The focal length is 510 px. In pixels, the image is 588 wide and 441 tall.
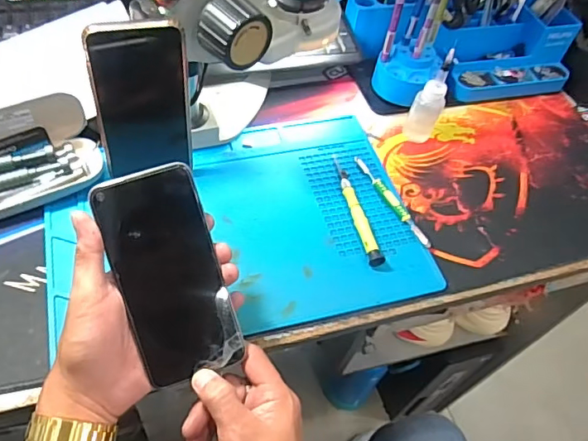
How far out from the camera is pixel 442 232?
508 millimetres

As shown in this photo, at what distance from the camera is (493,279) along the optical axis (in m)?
0.486

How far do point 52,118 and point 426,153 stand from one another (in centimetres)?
38.7

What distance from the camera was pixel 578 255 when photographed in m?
0.510

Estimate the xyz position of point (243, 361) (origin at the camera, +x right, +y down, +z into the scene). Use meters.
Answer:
(-0.040, 0.108, 0.389)

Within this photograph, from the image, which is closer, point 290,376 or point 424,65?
point 424,65

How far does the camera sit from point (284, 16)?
0.498 metres

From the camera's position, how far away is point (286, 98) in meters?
0.598

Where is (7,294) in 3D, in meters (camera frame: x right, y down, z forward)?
(-0.238, 0.061, 0.405)

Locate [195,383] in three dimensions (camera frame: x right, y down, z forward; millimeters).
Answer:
(-72, 119, 368)

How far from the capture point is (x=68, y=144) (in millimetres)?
484

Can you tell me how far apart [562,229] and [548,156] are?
0.322 feet

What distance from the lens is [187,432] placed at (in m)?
0.373

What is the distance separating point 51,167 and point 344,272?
287 mm

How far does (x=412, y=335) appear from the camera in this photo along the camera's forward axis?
76.3 centimetres

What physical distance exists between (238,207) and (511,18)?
410 millimetres

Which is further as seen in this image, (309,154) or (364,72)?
(364,72)

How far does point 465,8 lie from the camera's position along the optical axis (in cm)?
60.6

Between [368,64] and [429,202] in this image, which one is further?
[368,64]

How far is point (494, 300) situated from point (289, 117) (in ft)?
1.038

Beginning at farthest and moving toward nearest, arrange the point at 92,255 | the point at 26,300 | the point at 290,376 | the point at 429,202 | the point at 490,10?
the point at 290,376, the point at 490,10, the point at 429,202, the point at 26,300, the point at 92,255

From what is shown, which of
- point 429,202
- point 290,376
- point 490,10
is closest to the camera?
point 429,202

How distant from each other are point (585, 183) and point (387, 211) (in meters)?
0.227
